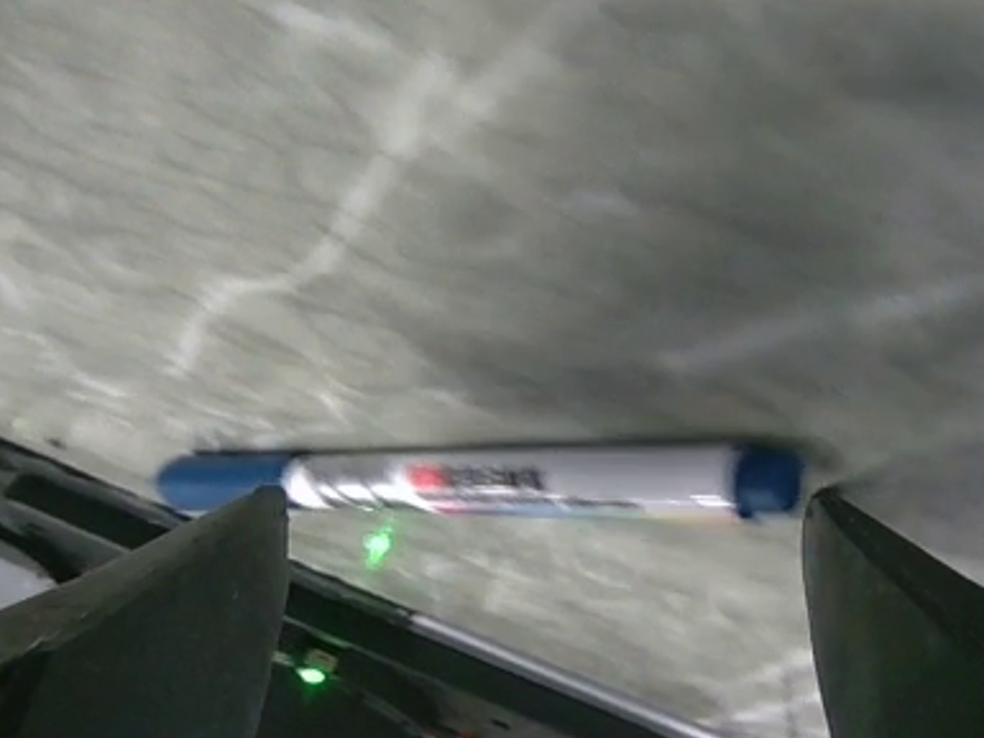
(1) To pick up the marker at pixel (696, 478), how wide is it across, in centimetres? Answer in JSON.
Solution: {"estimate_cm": 1.1}
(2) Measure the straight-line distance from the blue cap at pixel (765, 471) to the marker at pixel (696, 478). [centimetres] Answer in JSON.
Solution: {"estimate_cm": 1.0}
